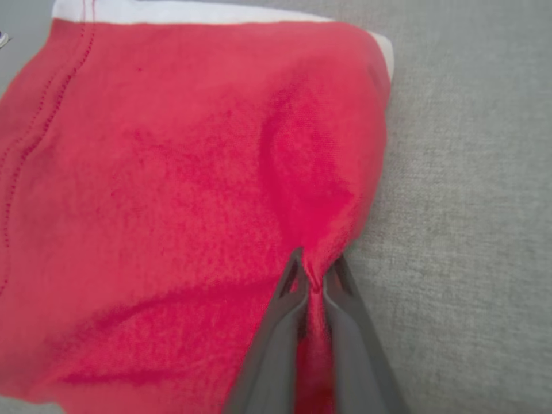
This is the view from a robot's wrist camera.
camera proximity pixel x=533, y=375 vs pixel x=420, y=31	pixel x=533, y=375
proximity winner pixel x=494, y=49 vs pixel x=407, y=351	pixel x=407, y=351
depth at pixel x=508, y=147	8.3 centimetres
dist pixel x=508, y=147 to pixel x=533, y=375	6.6 centimetres
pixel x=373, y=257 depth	8.9 centimetres
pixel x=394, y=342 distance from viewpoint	7.9 centimetres
